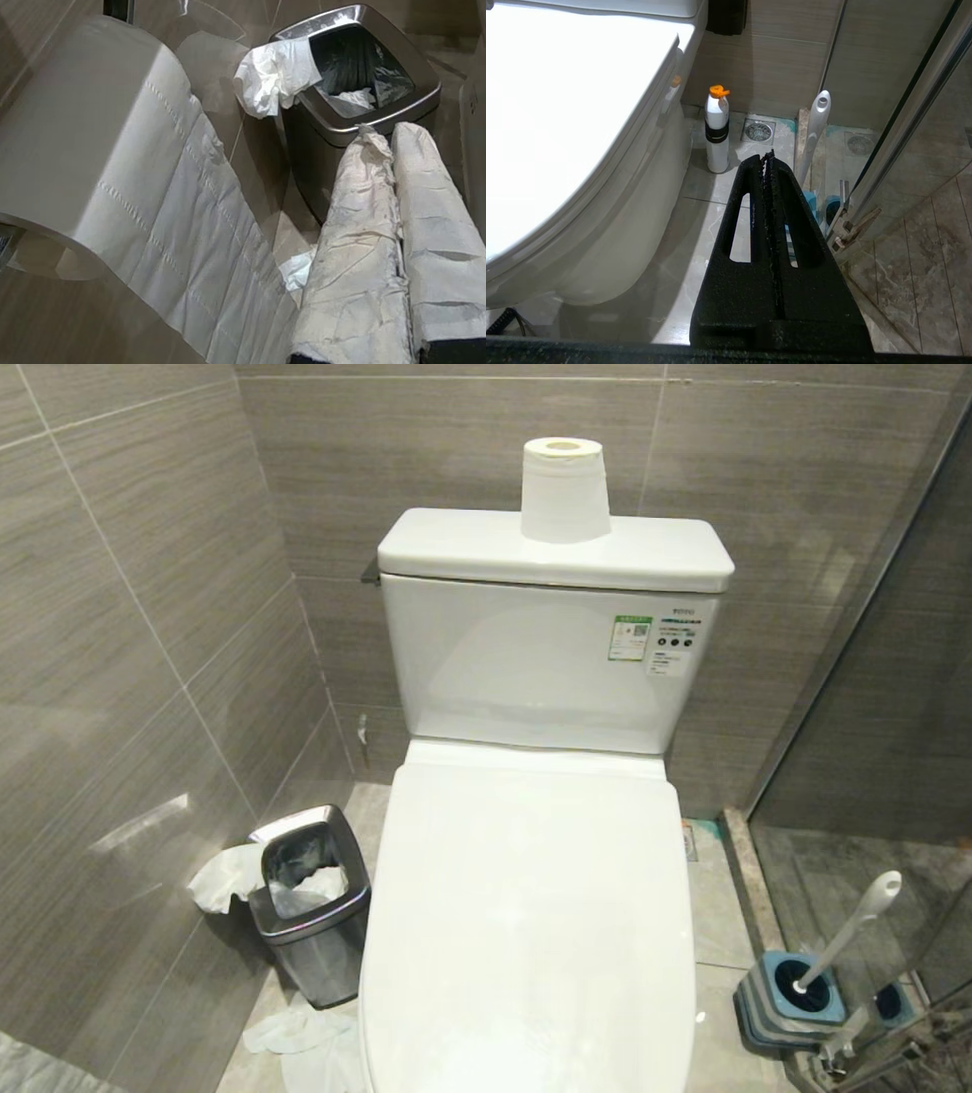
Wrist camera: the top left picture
From the lens, point 287,62 is about 65cm away.
In camera coordinates, point 53,70 has a depth of 23cm.
Taking point 8,132 as the reference, point 263,348 is farther away by 20cm.
The distance from the camera to the steel bin located at 358,85 is 81cm.
As far as I can tell, point 169,6 is 44cm from the camera.
Looking through the camera, point 136,58 is about 24cm away.
The estimated depth of point 92,125 from the camera is 22cm.
